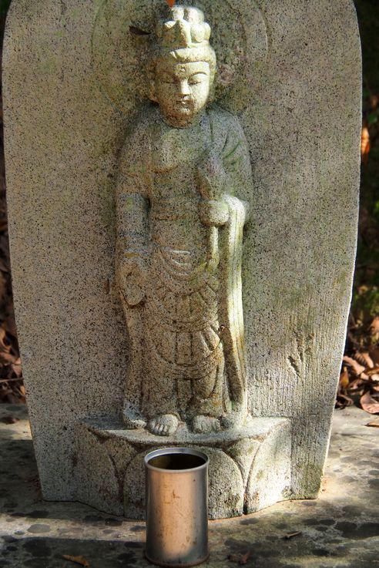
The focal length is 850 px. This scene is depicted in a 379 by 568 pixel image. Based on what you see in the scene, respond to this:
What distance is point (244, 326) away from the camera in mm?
3729

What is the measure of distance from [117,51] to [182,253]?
869 mm

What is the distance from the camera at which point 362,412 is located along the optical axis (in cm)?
498

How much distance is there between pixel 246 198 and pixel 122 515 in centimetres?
144

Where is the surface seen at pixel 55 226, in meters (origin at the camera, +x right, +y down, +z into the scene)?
(-0.58, -0.25, 3.68)

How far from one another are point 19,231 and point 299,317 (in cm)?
127

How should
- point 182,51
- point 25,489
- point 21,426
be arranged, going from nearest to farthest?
point 182,51, point 25,489, point 21,426

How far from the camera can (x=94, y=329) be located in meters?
3.75

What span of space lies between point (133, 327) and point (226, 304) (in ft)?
1.36

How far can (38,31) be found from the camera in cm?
350

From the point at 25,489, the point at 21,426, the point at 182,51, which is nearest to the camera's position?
the point at 182,51

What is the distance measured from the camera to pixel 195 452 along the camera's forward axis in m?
3.29

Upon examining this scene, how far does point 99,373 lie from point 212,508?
762mm

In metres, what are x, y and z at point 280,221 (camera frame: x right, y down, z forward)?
(0.39, -0.27, 3.67)

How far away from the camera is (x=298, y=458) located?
12.6 feet

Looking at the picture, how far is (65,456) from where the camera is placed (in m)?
3.85

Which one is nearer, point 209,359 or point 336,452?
point 209,359

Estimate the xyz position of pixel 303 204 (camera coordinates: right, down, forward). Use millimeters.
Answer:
(487, -340, 3660)

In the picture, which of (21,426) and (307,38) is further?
(21,426)

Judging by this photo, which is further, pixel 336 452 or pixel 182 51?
pixel 336 452

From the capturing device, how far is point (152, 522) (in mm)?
3178

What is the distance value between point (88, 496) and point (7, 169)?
1467 mm

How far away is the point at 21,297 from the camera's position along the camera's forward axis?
3730 mm
